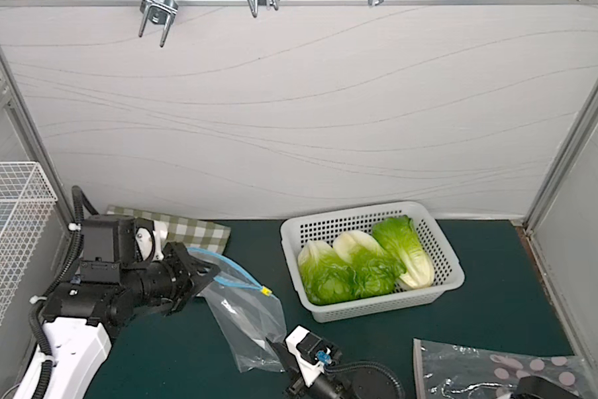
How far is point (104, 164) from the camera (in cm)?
112.2
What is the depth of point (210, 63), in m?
0.95
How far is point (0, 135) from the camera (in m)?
1.00
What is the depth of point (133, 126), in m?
1.05
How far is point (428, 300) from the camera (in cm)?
105.8
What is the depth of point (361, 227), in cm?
114.4
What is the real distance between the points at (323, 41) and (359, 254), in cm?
42.6
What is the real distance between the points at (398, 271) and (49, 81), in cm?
81.6
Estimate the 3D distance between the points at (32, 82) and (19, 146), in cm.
14.8
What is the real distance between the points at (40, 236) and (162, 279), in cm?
24.9
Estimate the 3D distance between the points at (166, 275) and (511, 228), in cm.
94.1
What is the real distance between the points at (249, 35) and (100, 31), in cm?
27.8
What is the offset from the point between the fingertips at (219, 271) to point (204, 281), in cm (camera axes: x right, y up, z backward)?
-1.4, -1.4, 6.2
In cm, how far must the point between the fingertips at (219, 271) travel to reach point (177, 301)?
10.0
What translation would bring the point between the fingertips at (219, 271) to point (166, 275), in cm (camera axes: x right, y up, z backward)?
-6.0, -0.5, 9.9
